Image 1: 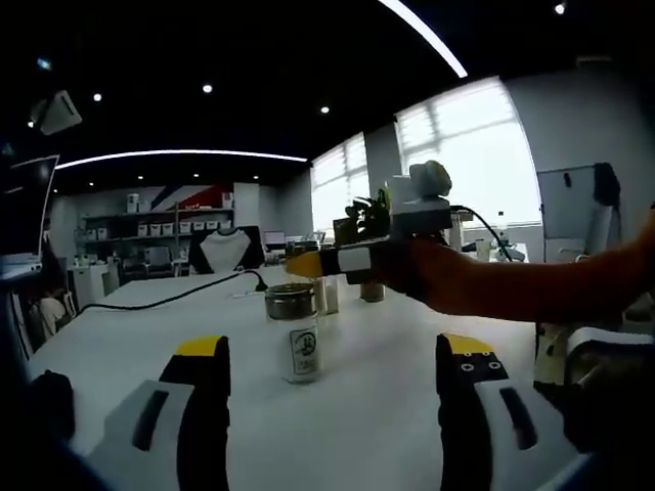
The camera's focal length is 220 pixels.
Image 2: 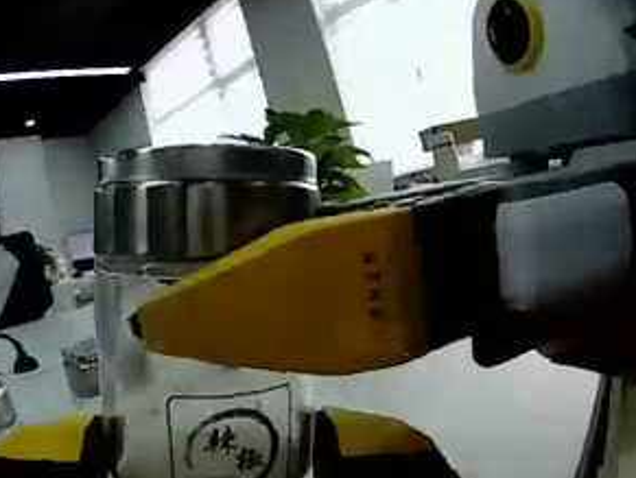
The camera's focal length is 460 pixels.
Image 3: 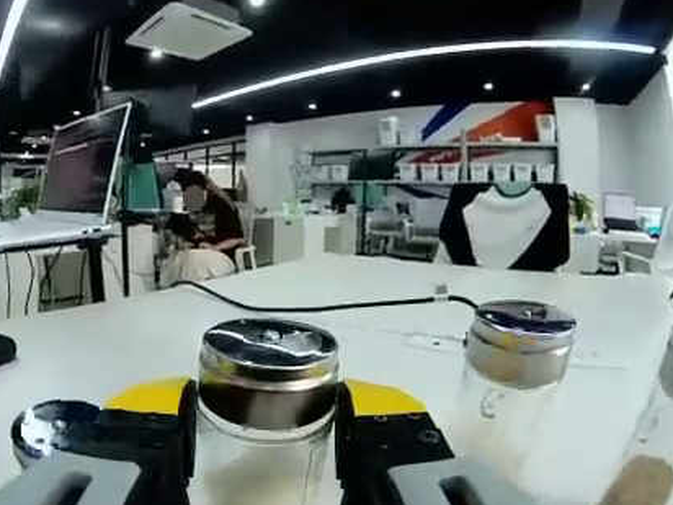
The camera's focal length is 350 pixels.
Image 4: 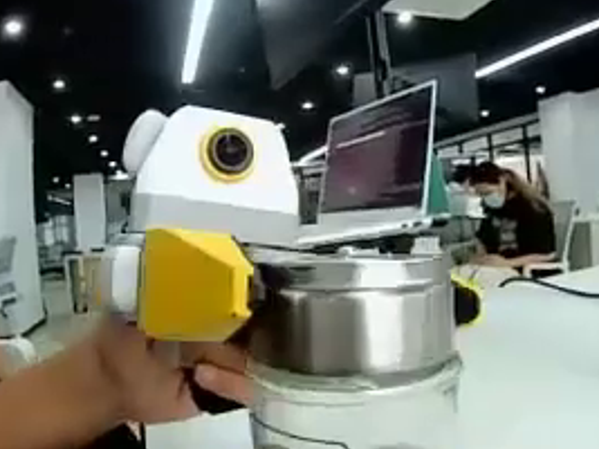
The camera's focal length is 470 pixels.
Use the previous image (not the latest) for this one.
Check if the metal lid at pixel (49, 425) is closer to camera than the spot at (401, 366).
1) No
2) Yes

2)

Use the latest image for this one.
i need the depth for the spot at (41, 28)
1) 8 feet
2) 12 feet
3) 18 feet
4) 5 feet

2)

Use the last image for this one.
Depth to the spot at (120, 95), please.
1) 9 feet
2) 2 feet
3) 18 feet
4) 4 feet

3)

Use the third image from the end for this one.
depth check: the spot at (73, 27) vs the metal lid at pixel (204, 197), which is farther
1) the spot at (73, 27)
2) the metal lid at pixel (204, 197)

1)

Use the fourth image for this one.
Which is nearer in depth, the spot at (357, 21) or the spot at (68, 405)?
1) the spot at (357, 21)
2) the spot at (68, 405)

2)

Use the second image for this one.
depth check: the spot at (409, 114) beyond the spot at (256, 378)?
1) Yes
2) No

1)

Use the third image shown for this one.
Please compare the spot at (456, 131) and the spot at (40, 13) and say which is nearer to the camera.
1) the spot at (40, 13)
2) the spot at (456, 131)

1)

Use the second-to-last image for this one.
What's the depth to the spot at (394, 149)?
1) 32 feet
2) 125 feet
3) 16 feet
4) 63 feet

3)

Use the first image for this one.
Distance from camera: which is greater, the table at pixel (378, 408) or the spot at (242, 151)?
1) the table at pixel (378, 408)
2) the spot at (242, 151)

2)

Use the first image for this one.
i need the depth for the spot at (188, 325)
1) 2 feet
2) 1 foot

2)

